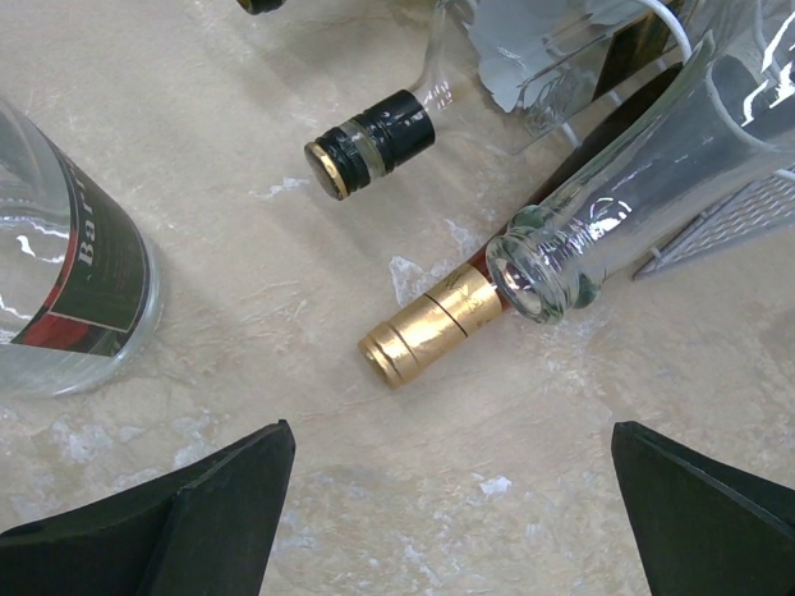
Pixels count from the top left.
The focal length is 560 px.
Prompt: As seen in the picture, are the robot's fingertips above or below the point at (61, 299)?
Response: In the picture, the robot's fingertips are below the point at (61, 299).

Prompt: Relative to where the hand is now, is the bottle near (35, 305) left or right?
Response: Left, that's it.

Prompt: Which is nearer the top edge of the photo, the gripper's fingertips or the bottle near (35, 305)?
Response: The bottle near (35, 305) is nearer the top of the photo than the gripper's fingertips.

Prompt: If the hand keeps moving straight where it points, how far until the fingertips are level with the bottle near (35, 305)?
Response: About 0.027 m, forward only.

